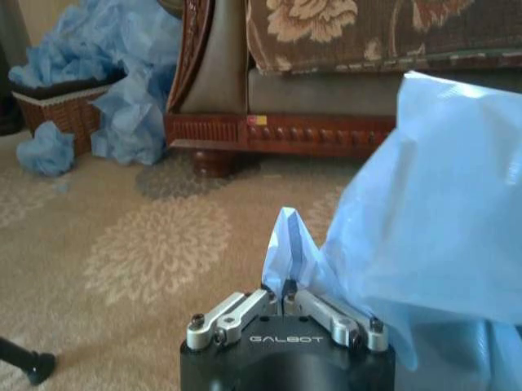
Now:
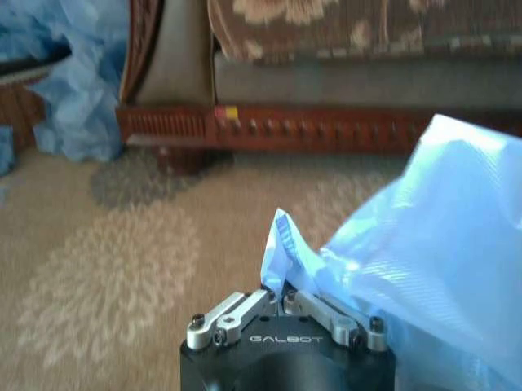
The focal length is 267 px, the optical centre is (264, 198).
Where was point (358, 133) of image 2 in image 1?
[372, 139]
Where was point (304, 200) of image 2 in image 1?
[323, 199]
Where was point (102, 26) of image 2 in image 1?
[153, 52]
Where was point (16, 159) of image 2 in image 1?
[75, 161]
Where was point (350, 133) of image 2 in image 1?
[365, 139]
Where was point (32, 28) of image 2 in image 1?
[96, 54]
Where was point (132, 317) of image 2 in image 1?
[175, 275]
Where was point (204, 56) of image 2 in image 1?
[240, 72]
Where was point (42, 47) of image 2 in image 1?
[103, 71]
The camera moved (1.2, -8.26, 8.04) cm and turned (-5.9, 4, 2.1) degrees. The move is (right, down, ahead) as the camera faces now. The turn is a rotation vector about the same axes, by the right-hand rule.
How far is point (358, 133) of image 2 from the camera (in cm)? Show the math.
In image 1: (372, 139)
Lens distortion: small, but non-square pixels can throw off triangulation
Estimated depth ≈ 60.2 cm
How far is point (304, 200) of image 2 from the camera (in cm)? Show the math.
In image 1: (323, 199)
Lens distortion: small
With the camera's turn undone = (323, 199) rotated by (5.9, -4, -2.1) degrees = (303, 170)
Disparity in y = 170 − 200 = -30 px
Pixels from centre = 170 − 198 = -28 px
Depth = (focal length × move down − pixels from centre × move ahead) / disparity = (267 × (-8.26) − (-28) × 8.04) / (-30) = (-2205.42 − (-225.12)) / (-30) = -1980.3 / (-30) = 66.0 cm
